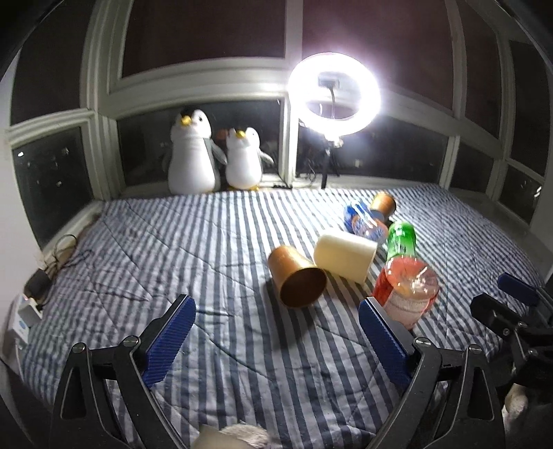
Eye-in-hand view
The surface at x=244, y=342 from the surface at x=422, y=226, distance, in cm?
56.3 centimetres.

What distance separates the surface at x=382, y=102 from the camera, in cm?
62.7 centimetres.

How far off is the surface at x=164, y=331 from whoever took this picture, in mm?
77 millimetres.

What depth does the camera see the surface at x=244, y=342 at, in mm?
247 millimetres.

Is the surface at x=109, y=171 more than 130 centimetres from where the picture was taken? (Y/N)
N.

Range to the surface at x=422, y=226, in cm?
51.9 centimetres.

